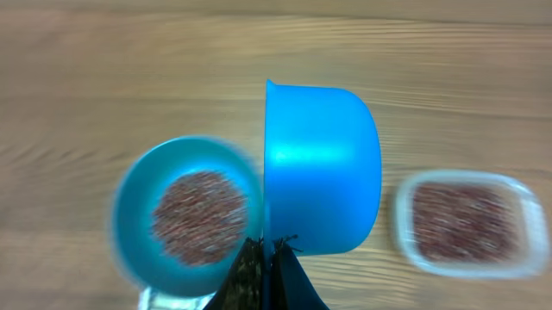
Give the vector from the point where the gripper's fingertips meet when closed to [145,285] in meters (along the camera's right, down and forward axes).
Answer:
(-0.126, 0.095, 0.178)

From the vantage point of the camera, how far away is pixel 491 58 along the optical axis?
0.453 meters

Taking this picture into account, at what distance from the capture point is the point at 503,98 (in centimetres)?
43.4

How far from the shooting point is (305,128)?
0.328 feet

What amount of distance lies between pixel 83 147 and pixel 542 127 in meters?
0.693

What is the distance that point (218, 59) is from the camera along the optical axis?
45.0cm

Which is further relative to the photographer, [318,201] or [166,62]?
[166,62]

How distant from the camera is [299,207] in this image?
0.098 metres

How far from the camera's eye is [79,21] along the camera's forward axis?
0.468m

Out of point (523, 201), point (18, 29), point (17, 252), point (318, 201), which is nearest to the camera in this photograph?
point (318, 201)

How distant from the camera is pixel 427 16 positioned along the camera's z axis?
1.551ft

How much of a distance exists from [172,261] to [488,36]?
59.3 cm

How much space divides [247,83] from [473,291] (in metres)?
0.427

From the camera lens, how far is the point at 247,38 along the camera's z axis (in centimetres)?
46.0

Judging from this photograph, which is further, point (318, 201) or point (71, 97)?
point (71, 97)

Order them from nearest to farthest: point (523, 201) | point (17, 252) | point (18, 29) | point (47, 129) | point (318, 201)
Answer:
point (318, 201), point (523, 201), point (17, 252), point (47, 129), point (18, 29)

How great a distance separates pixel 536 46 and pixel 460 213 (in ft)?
1.104

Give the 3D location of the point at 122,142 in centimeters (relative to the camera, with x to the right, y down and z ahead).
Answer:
(-22.4, -1.6, 41.4)

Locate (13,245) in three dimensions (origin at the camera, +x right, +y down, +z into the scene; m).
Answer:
(-0.352, 0.125, 0.375)

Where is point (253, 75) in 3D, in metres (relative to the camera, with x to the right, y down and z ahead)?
(-0.033, -0.124, 0.443)

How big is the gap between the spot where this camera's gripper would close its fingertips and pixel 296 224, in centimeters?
1.4

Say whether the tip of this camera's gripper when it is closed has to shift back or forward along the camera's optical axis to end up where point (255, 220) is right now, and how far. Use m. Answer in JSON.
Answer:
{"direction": "forward", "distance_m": 0.250}

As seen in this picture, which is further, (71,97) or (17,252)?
(71,97)

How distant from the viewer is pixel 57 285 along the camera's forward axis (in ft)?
1.189

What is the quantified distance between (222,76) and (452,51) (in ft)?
1.242

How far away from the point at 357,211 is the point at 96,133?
437mm

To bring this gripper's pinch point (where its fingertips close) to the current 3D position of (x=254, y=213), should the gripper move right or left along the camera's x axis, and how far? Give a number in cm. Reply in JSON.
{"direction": "left", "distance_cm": 2.3}
